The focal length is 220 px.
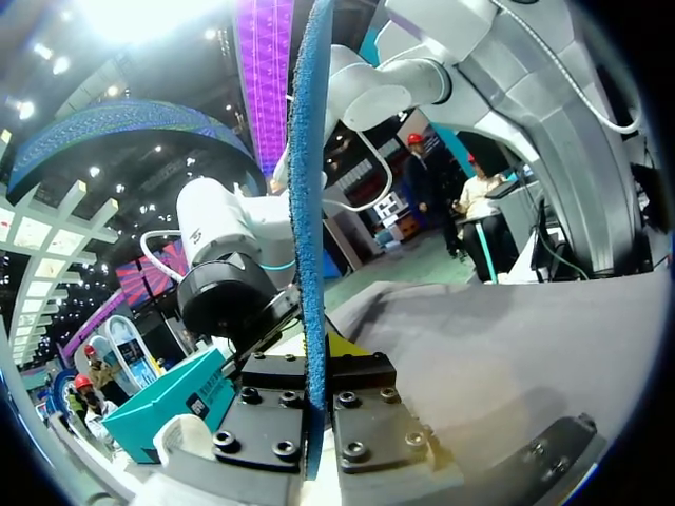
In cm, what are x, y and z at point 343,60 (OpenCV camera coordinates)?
(2.7, -35.4, 29.8)

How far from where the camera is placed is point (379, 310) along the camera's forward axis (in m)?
0.588

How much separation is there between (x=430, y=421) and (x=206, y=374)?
1.699 feet

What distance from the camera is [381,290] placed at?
75.3cm

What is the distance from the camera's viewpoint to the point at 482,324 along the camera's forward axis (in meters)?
0.257

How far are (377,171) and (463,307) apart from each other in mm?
6064

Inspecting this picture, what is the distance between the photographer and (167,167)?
3.981 metres

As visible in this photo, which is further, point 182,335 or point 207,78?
point 182,335

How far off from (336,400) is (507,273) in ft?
6.704

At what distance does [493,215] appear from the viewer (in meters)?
1.441

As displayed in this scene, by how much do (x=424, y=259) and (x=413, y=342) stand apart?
3334 mm

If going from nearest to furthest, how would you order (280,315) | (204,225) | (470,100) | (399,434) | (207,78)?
(399,434) → (280,315) → (204,225) → (470,100) → (207,78)

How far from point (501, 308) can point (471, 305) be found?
0.069 meters

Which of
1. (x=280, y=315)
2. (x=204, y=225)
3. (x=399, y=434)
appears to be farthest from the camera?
(x=204, y=225)

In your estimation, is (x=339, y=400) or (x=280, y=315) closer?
(x=339, y=400)

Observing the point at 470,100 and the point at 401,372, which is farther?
the point at 470,100

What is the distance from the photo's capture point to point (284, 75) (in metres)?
3.478

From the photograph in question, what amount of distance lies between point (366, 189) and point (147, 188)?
5877mm

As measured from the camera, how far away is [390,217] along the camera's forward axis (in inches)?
218.78

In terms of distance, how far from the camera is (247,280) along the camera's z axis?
0.179 m

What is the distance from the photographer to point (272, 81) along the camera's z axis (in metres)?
3.577

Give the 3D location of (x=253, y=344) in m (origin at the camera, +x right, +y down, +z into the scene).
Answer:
(-0.073, 0.090, 0.196)

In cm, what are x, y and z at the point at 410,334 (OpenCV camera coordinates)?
(15.0, 15.1, 37.0)
